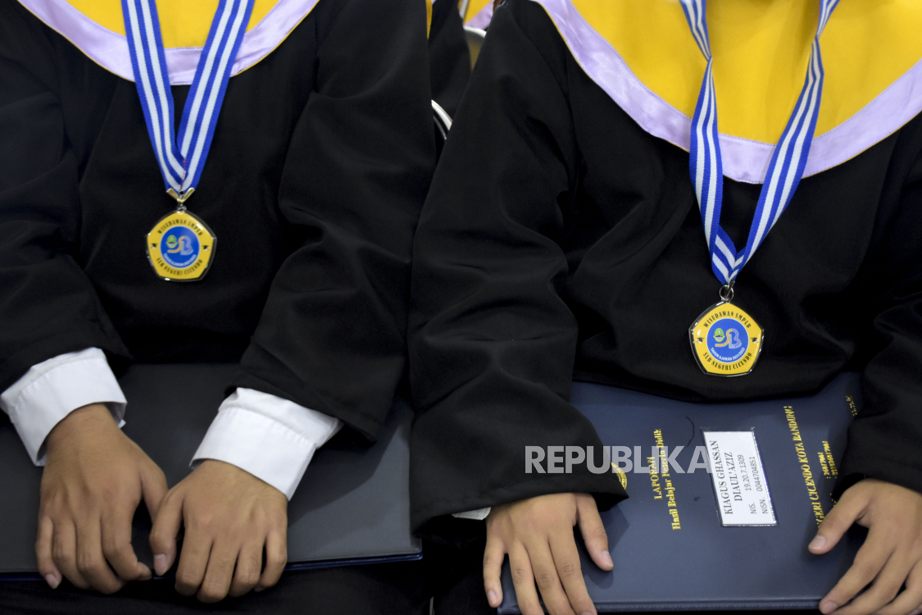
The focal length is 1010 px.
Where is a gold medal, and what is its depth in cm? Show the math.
Pixel: (726, 338)
Opposite edges: (724, 285), (728, 375)
Size in the image = √((728 - 724)² + (375 - 285)²) = 90 px
Actual size ≈ 7.0 cm
Distance from the camera = focal length · actual size / size in the image = 1010 · 7.0 / 90 = 78.6 cm
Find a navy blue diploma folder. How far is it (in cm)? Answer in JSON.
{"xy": [721, 494], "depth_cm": 71.7}
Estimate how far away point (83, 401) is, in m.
0.753
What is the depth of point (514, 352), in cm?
76.7
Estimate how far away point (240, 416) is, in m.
0.740
